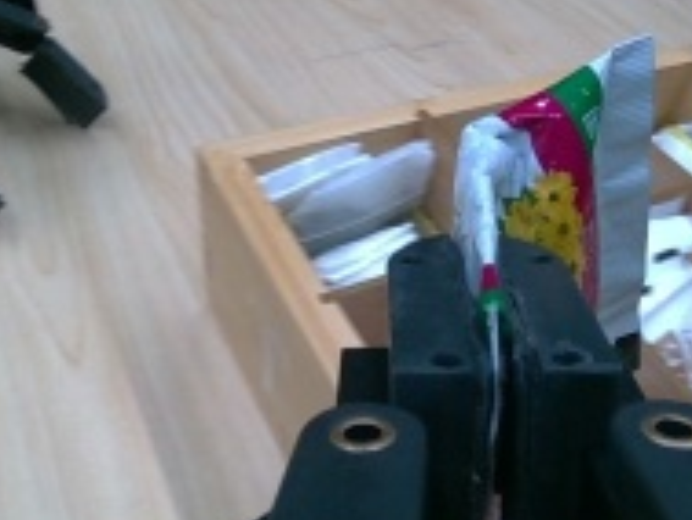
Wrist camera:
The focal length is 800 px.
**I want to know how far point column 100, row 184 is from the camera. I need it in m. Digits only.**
0.363

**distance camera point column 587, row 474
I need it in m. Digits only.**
0.074

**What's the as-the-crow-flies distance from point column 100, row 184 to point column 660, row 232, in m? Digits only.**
0.239

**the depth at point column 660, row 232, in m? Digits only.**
0.257

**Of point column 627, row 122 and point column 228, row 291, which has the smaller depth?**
point column 627, row 122

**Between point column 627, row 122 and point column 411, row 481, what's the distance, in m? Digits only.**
0.087

